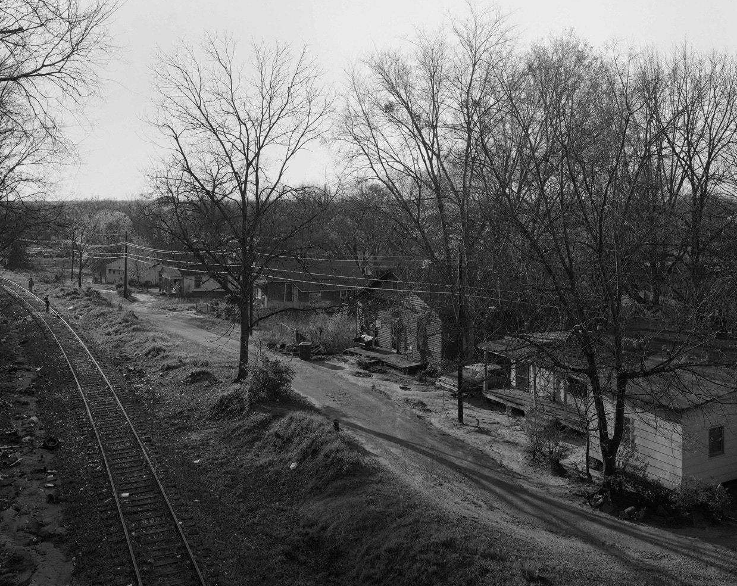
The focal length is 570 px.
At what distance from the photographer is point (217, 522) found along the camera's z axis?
12238 millimetres

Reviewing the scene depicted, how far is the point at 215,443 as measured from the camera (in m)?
16.8

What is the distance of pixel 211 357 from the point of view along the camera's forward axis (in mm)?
26871

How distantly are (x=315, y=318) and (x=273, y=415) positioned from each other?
792 inches

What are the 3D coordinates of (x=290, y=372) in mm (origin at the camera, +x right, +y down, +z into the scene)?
(-2802, 2842, 20367)

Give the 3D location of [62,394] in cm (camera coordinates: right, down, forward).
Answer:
(-1083, 359, 2013)

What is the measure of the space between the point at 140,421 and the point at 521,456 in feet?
39.3

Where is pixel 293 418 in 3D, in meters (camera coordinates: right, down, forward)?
(-2.28, 3.79, 17.25)

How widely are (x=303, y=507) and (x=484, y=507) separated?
14.1 ft

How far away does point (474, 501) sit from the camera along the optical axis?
14.0 meters

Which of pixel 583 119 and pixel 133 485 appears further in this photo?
pixel 583 119

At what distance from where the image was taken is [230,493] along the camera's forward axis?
13.8 meters

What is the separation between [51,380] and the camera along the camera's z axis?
2192 centimetres

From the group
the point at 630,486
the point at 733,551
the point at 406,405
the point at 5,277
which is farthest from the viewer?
the point at 5,277

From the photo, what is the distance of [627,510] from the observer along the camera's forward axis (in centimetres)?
1387

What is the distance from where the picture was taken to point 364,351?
3355 centimetres

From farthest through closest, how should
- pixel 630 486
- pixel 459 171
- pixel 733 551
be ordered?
pixel 459 171, pixel 630 486, pixel 733 551

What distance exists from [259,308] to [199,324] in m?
5.89

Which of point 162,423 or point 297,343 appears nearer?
point 162,423

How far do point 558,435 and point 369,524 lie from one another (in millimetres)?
8116

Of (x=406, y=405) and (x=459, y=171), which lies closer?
(x=406, y=405)

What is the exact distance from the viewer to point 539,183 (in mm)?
14761

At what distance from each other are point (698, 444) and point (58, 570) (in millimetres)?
15121
